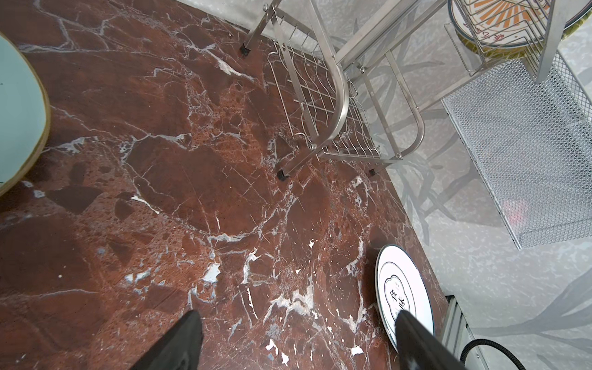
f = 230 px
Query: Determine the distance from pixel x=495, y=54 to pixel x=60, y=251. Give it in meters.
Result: They're about 0.590 m apart.
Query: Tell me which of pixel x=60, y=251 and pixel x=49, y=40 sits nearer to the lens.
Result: It looks like pixel x=60, y=251 is nearer.
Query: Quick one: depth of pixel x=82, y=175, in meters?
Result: 0.206 m, roughly.
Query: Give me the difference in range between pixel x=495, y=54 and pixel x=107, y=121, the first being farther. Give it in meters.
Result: Roughly 0.138 m farther from the camera.
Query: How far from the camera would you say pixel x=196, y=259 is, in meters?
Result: 0.239 m from the camera.
